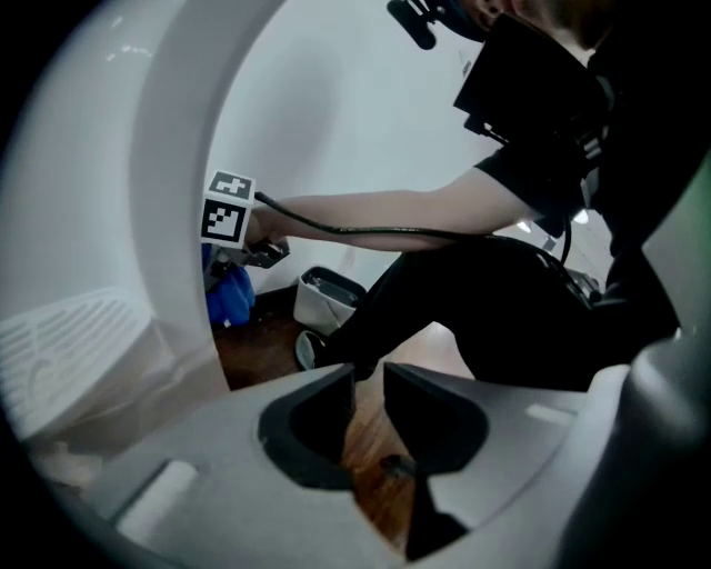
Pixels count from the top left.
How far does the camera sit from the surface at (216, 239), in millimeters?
170 mm

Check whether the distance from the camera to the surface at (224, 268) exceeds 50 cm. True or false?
False

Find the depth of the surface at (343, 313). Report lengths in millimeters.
524 mm

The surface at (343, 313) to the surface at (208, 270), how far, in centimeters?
38.5 cm

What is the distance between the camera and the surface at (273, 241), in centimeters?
25.6 cm

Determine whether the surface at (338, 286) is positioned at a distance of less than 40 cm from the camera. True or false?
False

